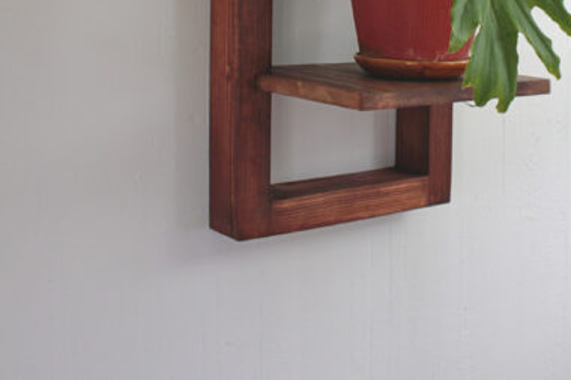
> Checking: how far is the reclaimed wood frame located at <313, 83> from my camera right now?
Maybe 1.186 meters.
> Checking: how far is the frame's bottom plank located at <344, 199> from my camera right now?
Maybe 1.285 meters.
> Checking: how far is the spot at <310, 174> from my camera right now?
Maybe 1.326 meters.
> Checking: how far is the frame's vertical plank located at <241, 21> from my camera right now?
Maybe 1.217 meters.
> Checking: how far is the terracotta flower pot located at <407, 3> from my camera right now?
Maybe 1.211 meters.
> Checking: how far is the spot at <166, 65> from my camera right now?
Maybe 1.218 meters.
